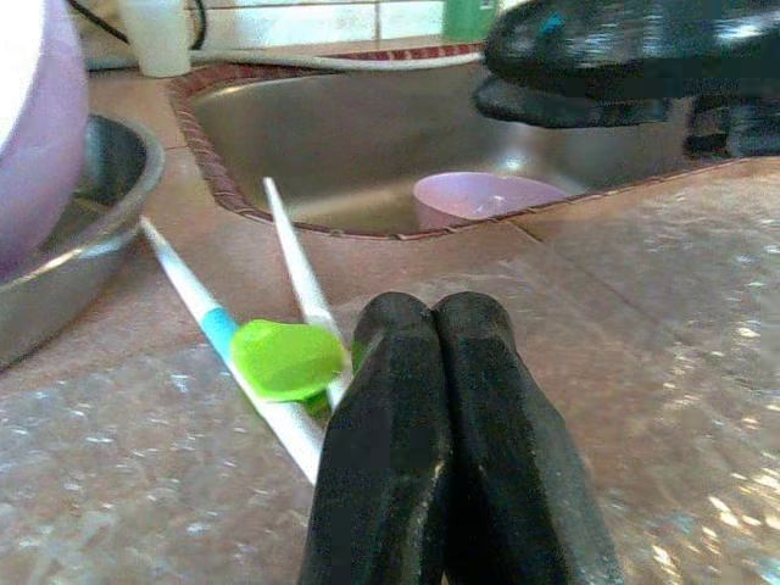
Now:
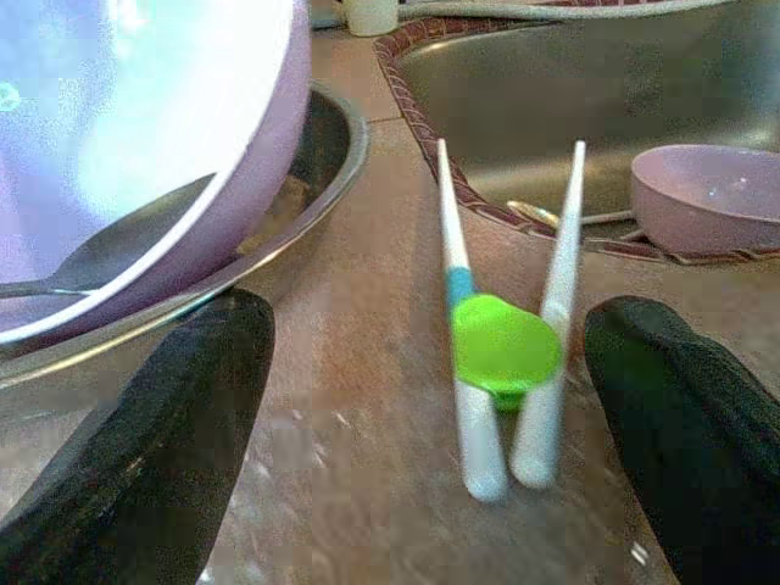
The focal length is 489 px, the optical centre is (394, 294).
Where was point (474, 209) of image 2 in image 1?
[242, 213]
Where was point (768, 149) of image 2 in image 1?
[520, 175]
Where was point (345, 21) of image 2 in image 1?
[136, 63]
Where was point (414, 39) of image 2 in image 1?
[209, 82]
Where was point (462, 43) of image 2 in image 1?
[255, 87]
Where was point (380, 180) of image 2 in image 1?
[159, 196]
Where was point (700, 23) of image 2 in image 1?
[455, 78]
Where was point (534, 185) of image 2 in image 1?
[340, 213]
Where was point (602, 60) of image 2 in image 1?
[384, 104]
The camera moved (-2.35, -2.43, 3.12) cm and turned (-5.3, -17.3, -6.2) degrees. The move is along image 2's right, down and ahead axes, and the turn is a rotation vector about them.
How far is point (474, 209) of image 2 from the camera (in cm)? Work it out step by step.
In image 1: (242, 213)
Lens distortion: small
Corrected for the turn = (242, 213) rotated by (5.3, 17.3, 6.2) degrees = (404, 162)
Disparity in x = 404 - 474 = -70 px
Pixels from centre = 404 - 394 = 10 px
Depth = (focal length * move right - pixels from centre * move ahead) / disparity = (489 * (-2.35) - 10 * 3.12) / (-70) = (-1149.15 - 31.2) / (-70) = -1180.35 / (-70) = 16.9 cm
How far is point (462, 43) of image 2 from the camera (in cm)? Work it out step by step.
In image 1: (255, 87)
Lens distortion: small
Corrected for the turn = (255, 87) rotated by (5.3, 17.3, 6.2) degrees = (429, 33)
Disparity in x = 429 - 462 = -33 px
Pixels from centre = 429 - 394 = 35 px
Depth = (focal length * move right - pixels from centre * move ahead) / disparity = (489 * (-2.35) - 35 * 3.12) / (-33) = (-1149.15 - 109.2) / (-33) = -1258.35 / (-33) = 38.1 cm
